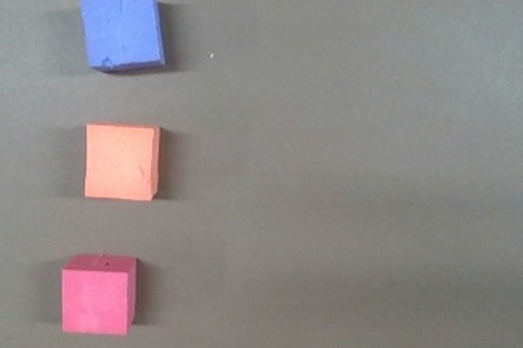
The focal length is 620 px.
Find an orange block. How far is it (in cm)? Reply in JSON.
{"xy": [122, 169], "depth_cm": 54.0}
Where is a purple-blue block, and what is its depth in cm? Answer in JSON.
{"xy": [122, 20], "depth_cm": 51.9}
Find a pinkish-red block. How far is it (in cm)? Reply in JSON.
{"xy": [97, 281], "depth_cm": 55.9}
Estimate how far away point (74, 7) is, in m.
0.57
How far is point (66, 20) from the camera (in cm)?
57.5
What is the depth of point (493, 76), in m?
0.58
